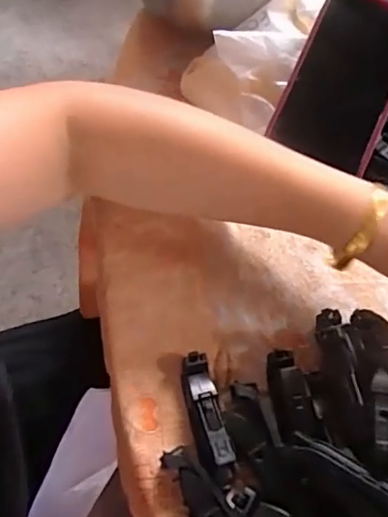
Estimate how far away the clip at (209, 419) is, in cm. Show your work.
Endpoints: (188, 354), (224, 485)
Actual size ≈ 7.9 cm
Size in the image = √((224 - 188)² + (485 - 354)²) = 136 px
Focal length ≈ 540 px
Distance = focal length · actual size / size in the image = 540 · 7.9 / 136 = 31.4 cm
